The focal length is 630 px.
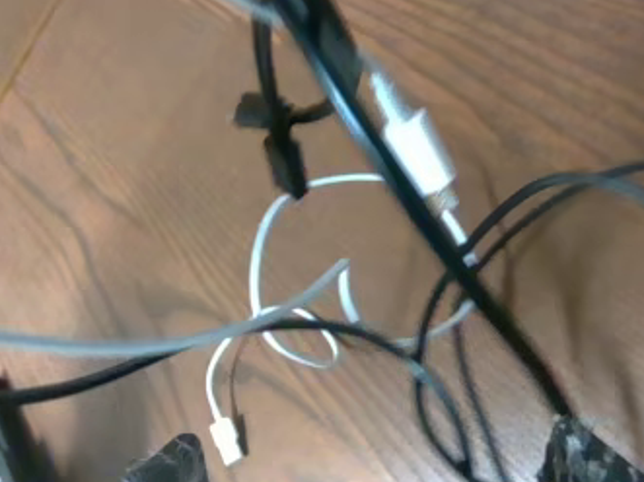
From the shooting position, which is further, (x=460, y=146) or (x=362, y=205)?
(x=362, y=205)

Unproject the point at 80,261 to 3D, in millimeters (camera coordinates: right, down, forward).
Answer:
(-213, 19, 573)

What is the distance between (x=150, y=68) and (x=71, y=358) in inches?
10.78

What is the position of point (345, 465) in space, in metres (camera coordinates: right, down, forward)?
(0.013, 0.121, 0.335)

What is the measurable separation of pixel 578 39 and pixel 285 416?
0.267 metres

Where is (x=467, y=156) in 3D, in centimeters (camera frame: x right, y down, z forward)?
(8.2, -4.7, 35.1)

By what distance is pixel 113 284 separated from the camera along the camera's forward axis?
1.740 feet

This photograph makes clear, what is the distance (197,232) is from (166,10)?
266mm

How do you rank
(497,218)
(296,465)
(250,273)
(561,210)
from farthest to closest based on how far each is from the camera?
(250,273) → (296,465) → (497,218) → (561,210)

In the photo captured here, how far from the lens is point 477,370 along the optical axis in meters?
0.305

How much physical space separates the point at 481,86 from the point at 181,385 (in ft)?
0.907

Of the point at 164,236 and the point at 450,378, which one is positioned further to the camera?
the point at 164,236

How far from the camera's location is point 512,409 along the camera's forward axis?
0.288 meters

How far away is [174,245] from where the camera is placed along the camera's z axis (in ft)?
1.623

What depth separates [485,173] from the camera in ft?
1.113

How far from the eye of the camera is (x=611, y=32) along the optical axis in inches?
12.57

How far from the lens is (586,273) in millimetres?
287

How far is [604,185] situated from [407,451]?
16.3 centimetres

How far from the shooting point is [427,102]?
382 millimetres

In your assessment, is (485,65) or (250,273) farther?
(250,273)

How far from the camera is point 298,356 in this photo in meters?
0.380

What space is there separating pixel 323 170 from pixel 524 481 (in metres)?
0.229

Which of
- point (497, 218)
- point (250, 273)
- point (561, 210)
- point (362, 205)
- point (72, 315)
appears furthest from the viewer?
point (72, 315)
